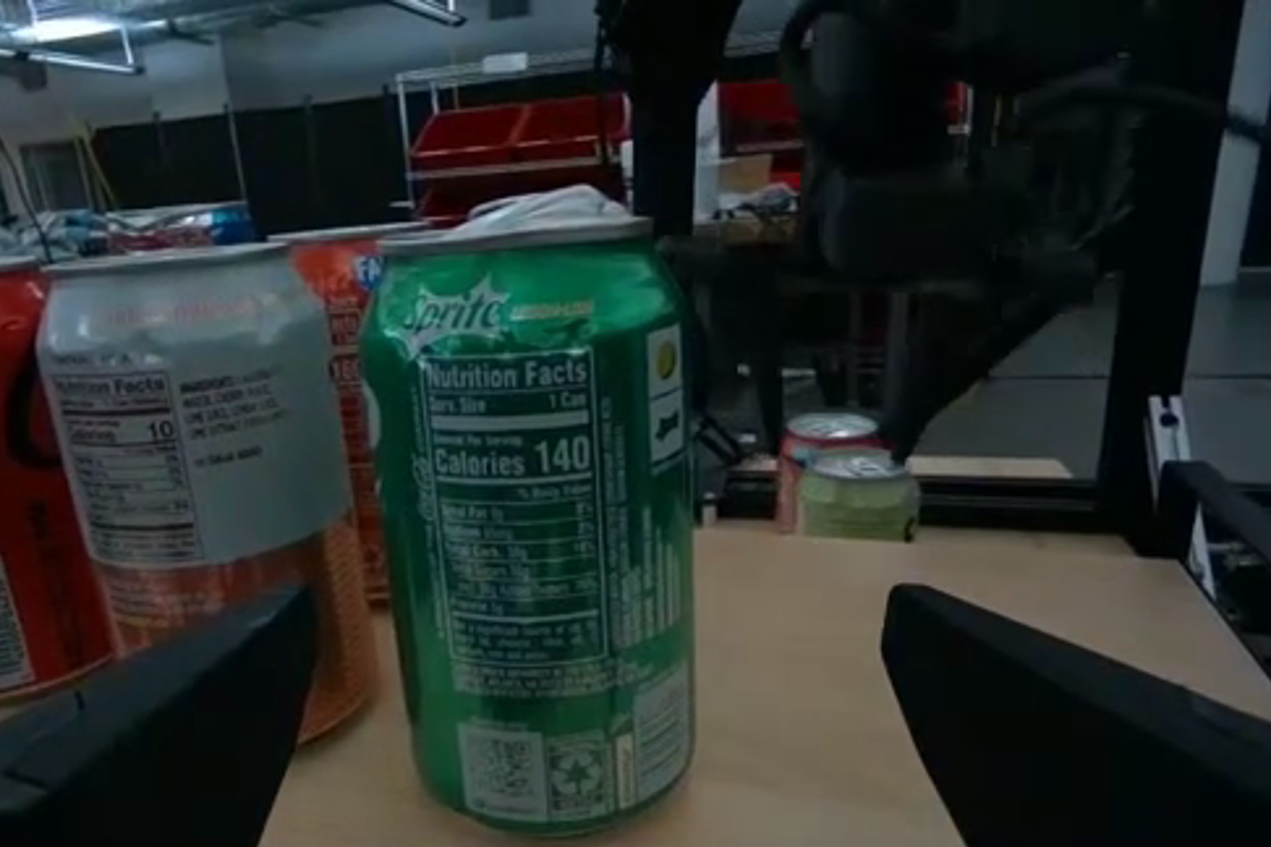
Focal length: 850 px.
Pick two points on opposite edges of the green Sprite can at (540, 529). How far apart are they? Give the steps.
True size ≈ 6.0 cm
Edges: (388, 546), (695, 512)
Size in the image = √((695 - 388)² + (546 - 512)²) = 309 px
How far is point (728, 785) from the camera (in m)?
0.203
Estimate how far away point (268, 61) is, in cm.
457.2
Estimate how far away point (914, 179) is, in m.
0.327
